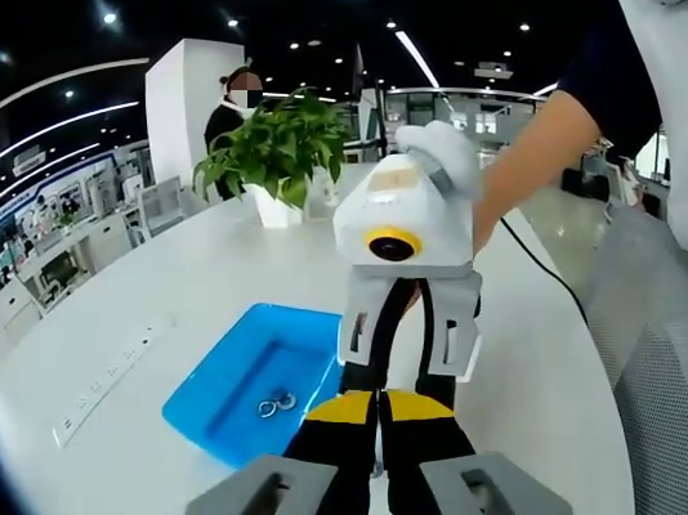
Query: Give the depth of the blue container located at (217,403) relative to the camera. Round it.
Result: 21 centimetres, roughly.
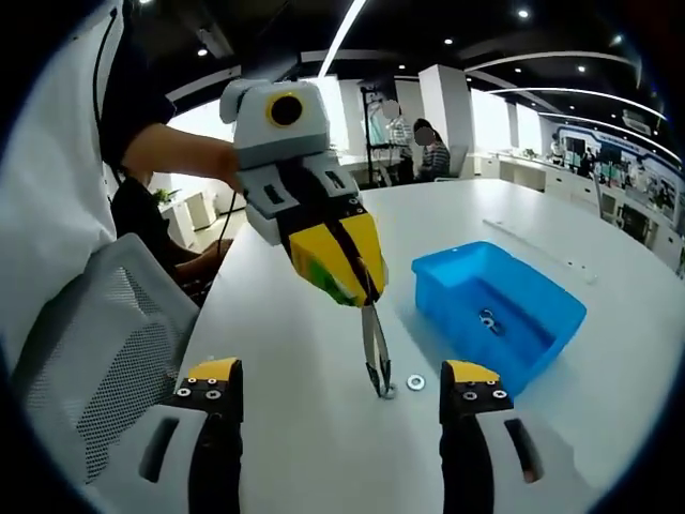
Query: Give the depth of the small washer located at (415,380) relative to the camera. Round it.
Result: 16 centimetres, roughly.
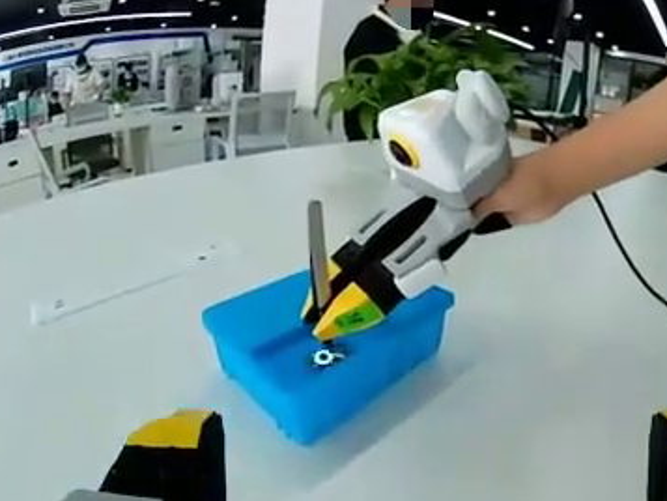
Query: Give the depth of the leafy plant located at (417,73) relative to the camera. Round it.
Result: 64 centimetres, roughly.
